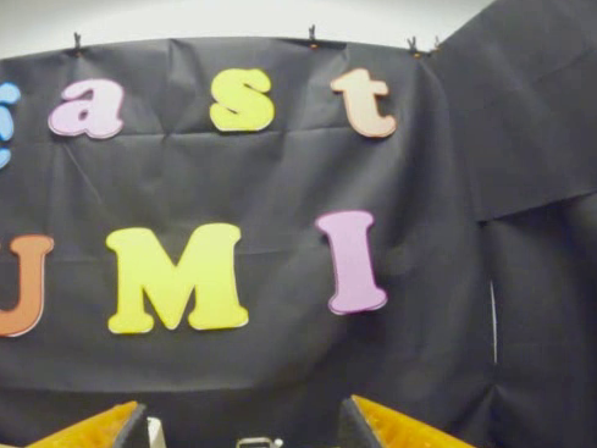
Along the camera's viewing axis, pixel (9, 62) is 110 centimeters out.
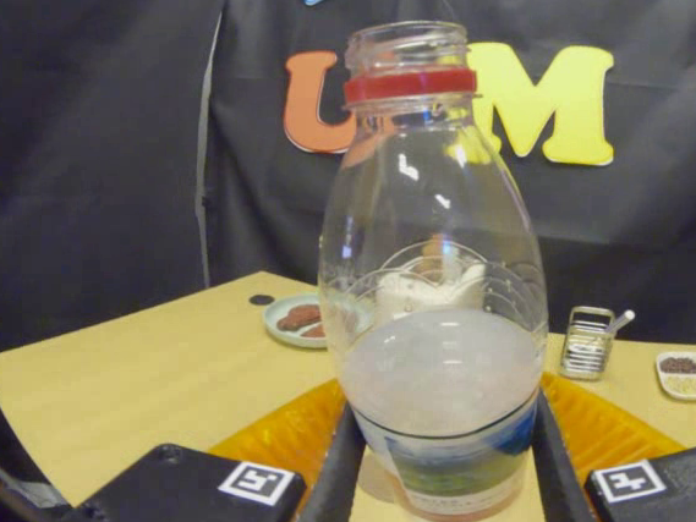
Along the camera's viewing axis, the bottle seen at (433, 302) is 9 centimeters out.
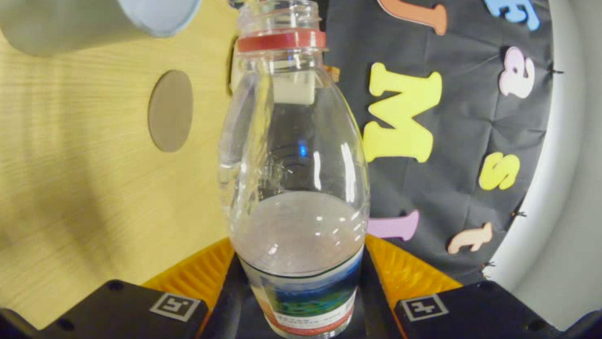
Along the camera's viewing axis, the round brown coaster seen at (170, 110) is 31 centimeters out.
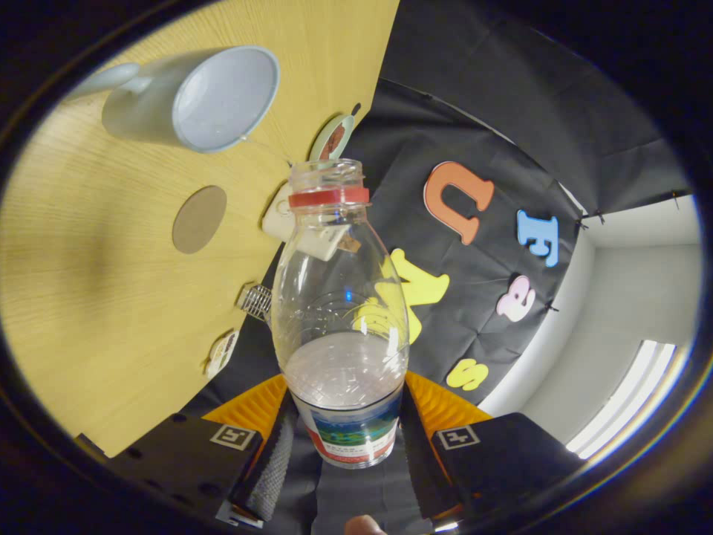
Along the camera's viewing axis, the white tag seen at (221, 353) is 60 centimeters out.
